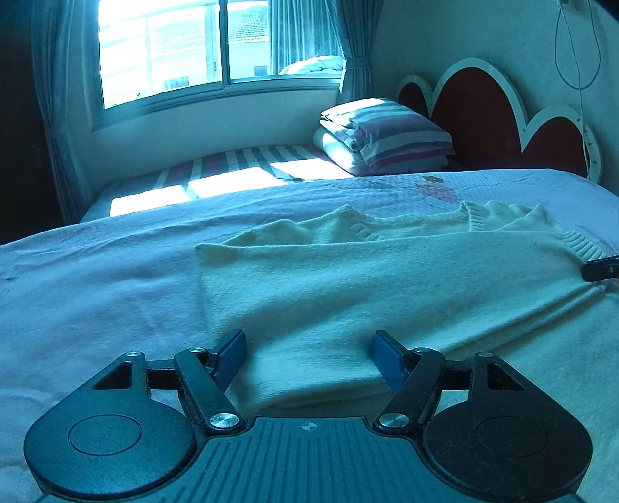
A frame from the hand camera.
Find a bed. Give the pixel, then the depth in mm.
column 97, row 290, 201mm
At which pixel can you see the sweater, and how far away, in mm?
column 348, row 279, 198mm
